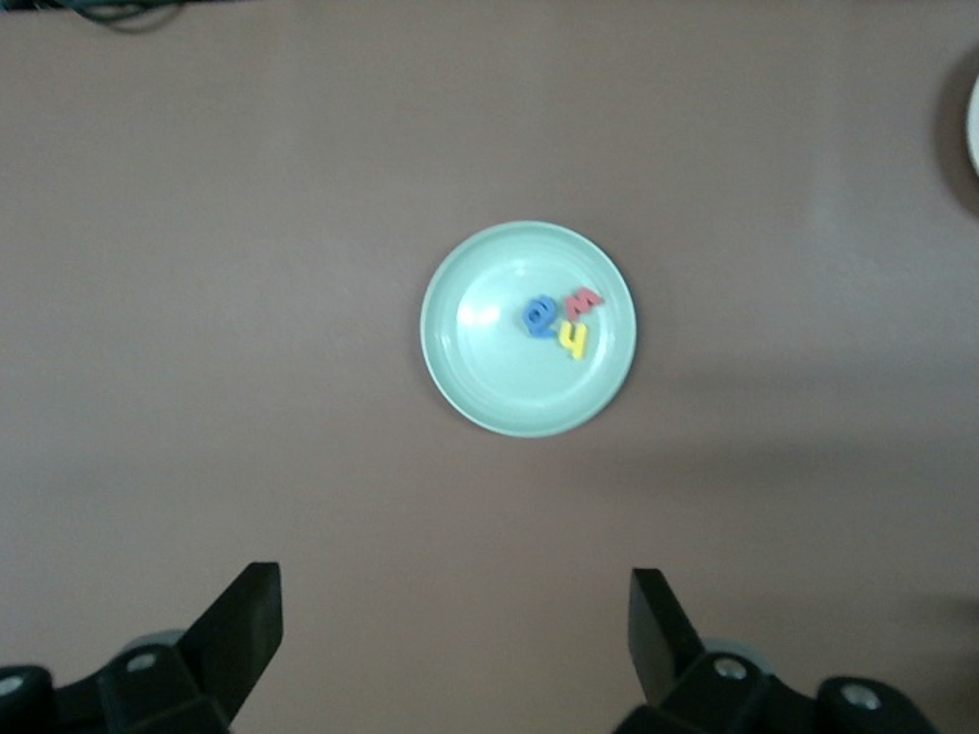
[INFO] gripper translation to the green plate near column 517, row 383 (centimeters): 3.2 right, 1.7 up and 41.3 forward
